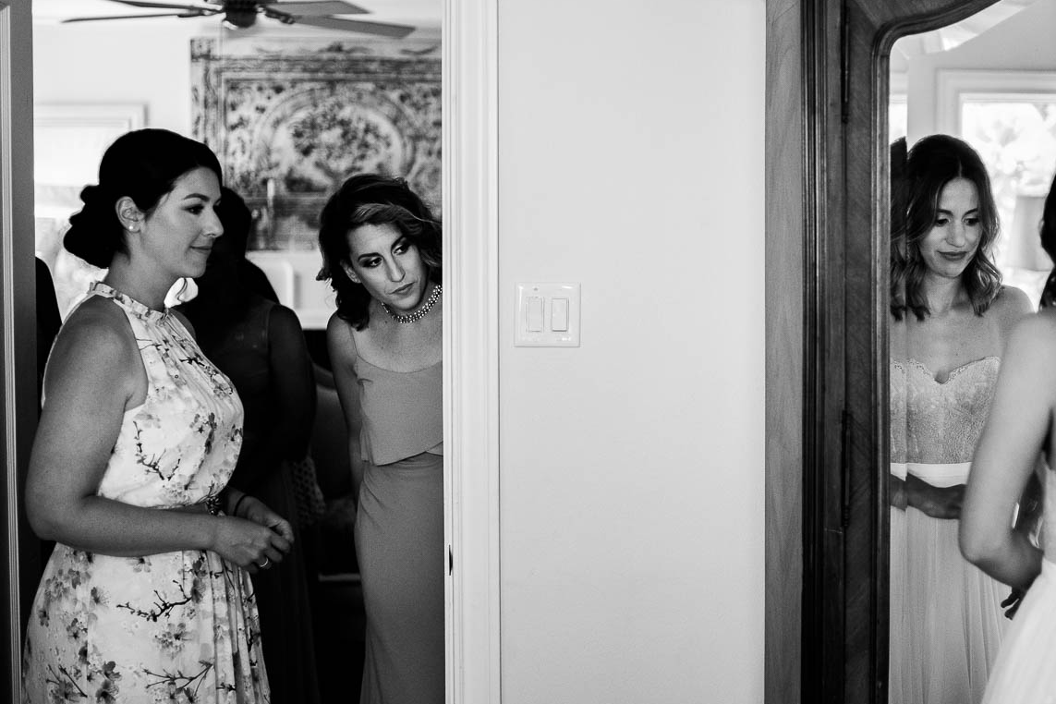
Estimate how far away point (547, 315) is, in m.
2.021
